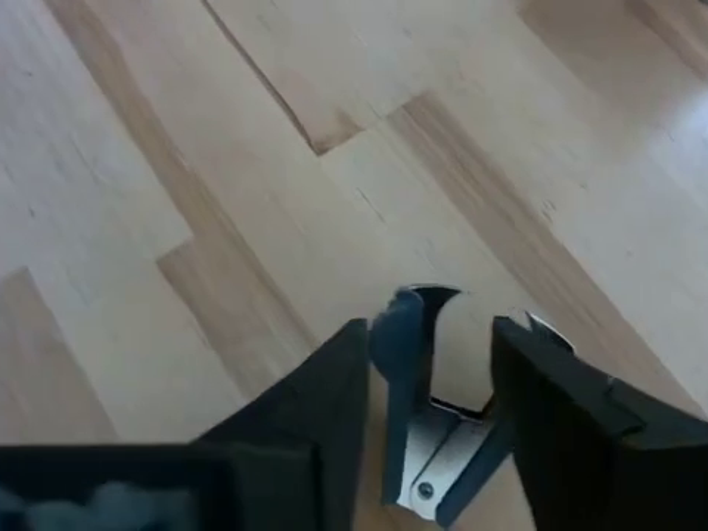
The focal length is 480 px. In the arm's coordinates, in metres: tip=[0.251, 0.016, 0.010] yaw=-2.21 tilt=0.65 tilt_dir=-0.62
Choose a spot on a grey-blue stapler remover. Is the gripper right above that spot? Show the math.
Grey-blue stapler remover: at (432, 398)
Going straight down, the gripper lands at: (436, 356)
Offset right in the picture ≈ -0.002 m
Offset up in the picture ≈ -0.011 m
Picture right, in the arm's axes = (cos(yaw), sin(yaw)) = (cos(-2.21), sin(-2.21)) = (-0.597, -0.803)
Picture up, in the arm's axes = (-sin(yaw), cos(yaw)) = (0.803, -0.597)
Move = offset right * picture right + offset up * picture up = -0.002 * (-0.597, -0.803) + (-0.011) * (0.803, -0.597) = (-0.008, 0.008) m
Goal = tip + move = (0.251, 0.016) + (-0.008, 0.008) = (0.243, 0.024) m
Distance to move = sqrt((-0.008)^2 + 0.008^2) = 0.011 m
Lined up (within 0.02 m)? 0.011 < 0.02, so yes
